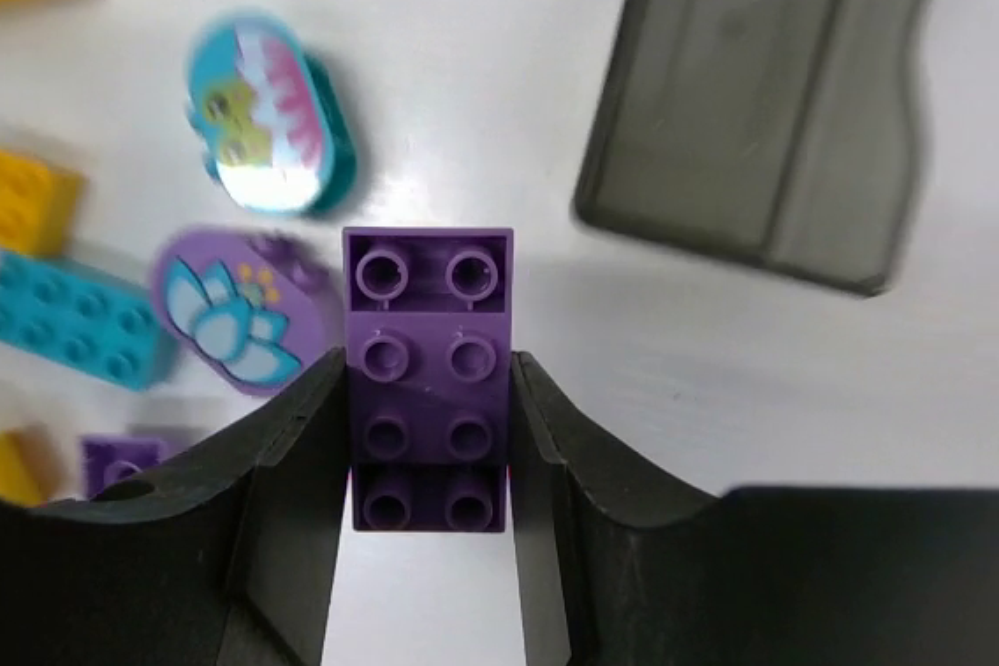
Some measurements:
To approach the purple brick at pixel (111, 457) from its side facing away from the gripper, should you come in from the right or left, in the camera's view?
=> left
To get the purple brick at pixel (111, 457) more centred, should the arm rotate the camera a bit left?
=> yes
Suppose a leash fixed at the camera lets a toy go as far as the purple lego at pixel (428, 290) at most. Could the toy get to the teal oval lego at pixel (262, 111)?
=> no
Stretching a string straight from the camera to each, which of the purple lego at pixel (428, 290) or the purple brick at pixel (111, 457) needs more string?
=> the purple brick
